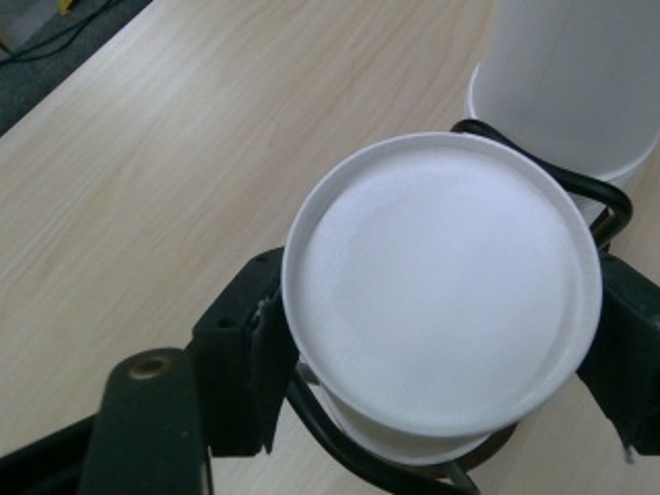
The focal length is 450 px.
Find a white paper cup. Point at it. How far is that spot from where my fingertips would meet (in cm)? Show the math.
Where the fingertips would meet: pixel (426, 277), depth ~ 11.4 cm
White paper cup: pixel (440, 271), depth ~ 8.0 cm
Ahead = object depth - fingertip depth = 8.0 - 11.4 = -3.4 cm
Right of the fingertips ~ 0.0 cm
Down from the fingertips ~ -0.3 cm
Total distance = sqrt(ahead**2 + right**2 + down**2) = sqrt((-3.4)**2 + 0.0**2 + (-0.3)**2) = 3.4 cm
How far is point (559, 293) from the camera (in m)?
0.078
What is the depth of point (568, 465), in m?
0.225
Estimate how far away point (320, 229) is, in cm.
8.2
